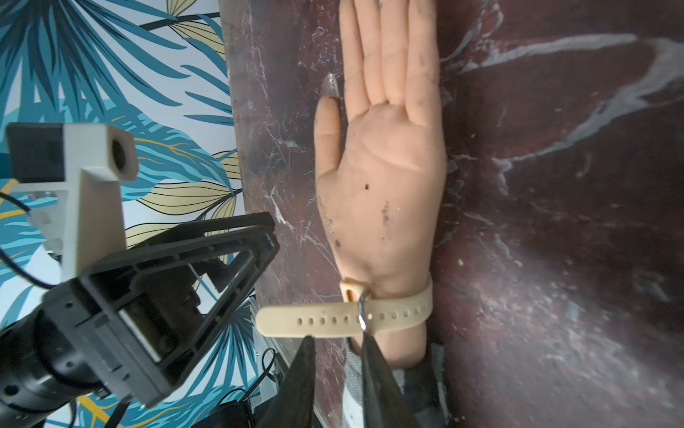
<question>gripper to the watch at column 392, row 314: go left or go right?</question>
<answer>Right.</answer>
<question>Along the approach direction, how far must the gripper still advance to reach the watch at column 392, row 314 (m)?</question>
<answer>~0.021m.</answer>
